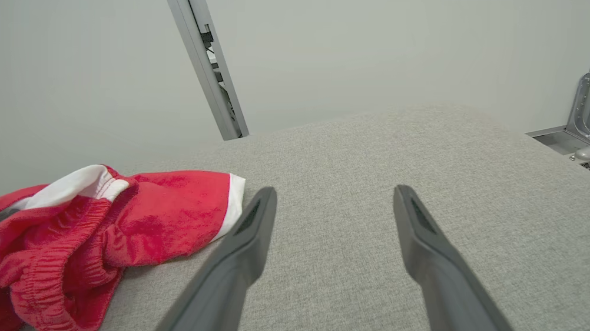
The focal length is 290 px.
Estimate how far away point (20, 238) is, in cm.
17.2
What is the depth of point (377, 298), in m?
0.180
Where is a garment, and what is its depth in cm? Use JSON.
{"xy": [99, 223], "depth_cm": 20.6}
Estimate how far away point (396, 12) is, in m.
0.652
